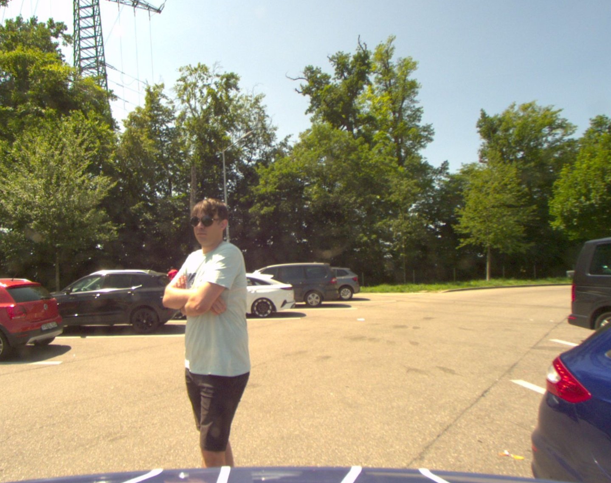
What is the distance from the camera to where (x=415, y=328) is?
34.7ft

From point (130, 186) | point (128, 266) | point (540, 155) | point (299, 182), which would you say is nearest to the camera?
point (128, 266)

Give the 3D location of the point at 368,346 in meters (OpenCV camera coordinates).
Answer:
(1.22, 2.17, 8.23)

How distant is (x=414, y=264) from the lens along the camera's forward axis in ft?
125

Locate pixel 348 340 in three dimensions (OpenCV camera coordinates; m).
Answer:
(0.88, 2.21, 8.87)

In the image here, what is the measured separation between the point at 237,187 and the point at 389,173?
1286cm

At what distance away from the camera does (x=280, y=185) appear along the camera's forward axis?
91.9ft

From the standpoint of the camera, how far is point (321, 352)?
24.9 feet

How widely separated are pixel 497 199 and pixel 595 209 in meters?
5.31

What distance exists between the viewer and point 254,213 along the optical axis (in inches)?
1030

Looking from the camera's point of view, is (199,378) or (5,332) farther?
(5,332)

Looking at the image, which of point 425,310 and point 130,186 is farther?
point 130,186

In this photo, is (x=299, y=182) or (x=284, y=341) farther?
(x=299, y=182)

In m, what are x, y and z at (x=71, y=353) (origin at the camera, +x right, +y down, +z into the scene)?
(-4.83, 2.29, 7.07)

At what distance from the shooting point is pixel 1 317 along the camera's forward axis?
18.8ft

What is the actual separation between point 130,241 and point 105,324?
1386cm

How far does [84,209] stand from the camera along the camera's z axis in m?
15.0

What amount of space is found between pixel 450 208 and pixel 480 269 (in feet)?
25.3

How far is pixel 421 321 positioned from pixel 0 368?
10.5 meters

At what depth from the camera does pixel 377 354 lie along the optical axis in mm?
7482

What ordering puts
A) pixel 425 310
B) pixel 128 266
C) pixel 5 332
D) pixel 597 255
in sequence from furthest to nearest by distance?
pixel 128 266 > pixel 425 310 > pixel 597 255 > pixel 5 332

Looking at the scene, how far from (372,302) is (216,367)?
1643 cm

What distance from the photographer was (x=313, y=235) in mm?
32746
